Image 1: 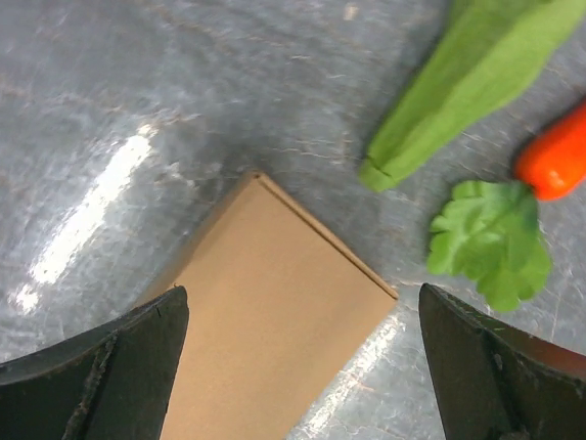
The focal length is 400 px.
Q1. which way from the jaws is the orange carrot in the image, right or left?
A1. Right

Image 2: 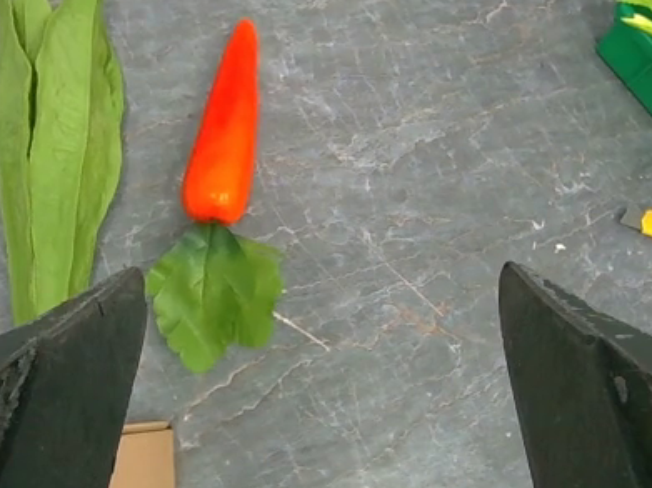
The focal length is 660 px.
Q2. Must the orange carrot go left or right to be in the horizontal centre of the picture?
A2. Right

